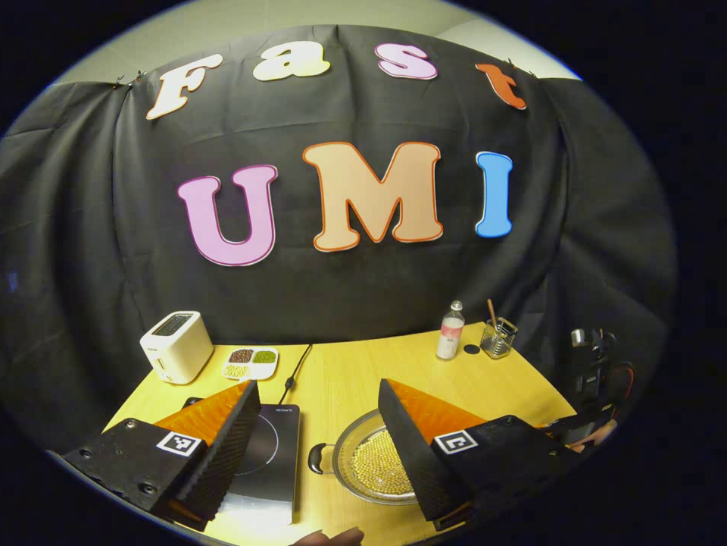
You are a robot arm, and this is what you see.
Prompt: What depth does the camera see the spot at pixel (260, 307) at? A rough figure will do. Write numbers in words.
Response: Six hundred forty-three millimetres

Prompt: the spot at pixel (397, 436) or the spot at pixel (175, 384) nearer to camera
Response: The spot at pixel (397, 436)

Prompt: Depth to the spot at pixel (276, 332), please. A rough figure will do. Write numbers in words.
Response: Six hundred eighty-two millimetres

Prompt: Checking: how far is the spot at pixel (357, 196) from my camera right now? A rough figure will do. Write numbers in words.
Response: Five hundred sixty-two millimetres

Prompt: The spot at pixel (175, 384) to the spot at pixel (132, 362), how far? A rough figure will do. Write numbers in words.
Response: Two hundred seventy-six millimetres

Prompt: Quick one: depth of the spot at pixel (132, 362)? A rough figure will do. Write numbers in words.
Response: Four hundred eighty-one millimetres

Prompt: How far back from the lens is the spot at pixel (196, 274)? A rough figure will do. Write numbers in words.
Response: Five hundred seventy-eight millimetres

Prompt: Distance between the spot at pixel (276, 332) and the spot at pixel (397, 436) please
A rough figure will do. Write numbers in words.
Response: Six hundred sixty millimetres

